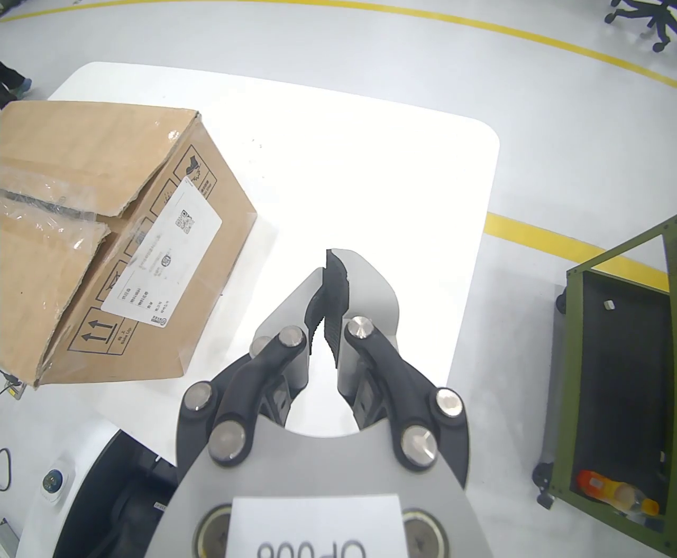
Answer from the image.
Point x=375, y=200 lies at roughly 36.5 cm from the camera.
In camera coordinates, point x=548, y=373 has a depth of 78.4 cm.
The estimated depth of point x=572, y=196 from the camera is 100.2 cm.
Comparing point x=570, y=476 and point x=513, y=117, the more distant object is point x=513, y=117.
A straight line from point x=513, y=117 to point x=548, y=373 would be 118.6 cm long.
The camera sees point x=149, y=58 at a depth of 161.3 cm.
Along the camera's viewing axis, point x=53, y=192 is 20.4 cm out.
